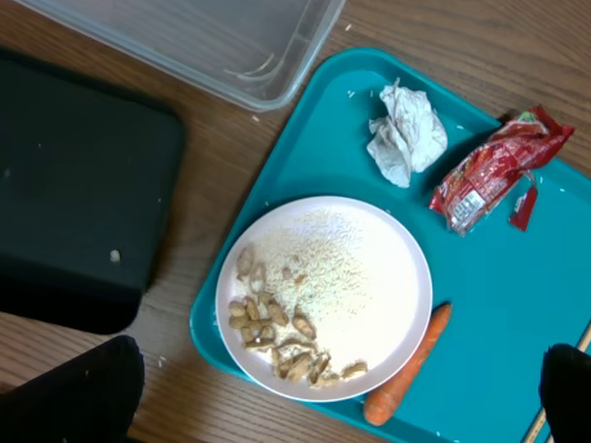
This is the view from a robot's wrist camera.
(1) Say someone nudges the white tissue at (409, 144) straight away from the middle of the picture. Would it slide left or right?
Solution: Right
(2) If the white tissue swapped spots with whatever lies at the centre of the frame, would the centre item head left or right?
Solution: Right
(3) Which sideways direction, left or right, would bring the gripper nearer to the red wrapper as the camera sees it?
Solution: Right
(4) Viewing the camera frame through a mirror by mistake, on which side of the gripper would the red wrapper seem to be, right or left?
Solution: Left
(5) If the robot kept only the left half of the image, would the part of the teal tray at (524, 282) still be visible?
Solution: No
